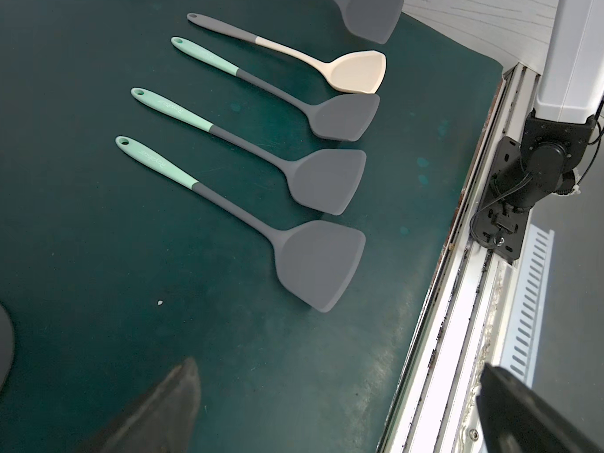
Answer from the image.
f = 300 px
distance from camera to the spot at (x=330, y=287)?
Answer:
Looks like 311mm.
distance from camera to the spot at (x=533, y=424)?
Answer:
Looks like 64mm.
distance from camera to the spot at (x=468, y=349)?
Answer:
Looks like 332mm.
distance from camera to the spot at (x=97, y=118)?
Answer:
Looks like 398mm.
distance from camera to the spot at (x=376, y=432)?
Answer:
Looks like 297mm.
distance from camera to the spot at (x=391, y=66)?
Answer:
Looks like 493mm.
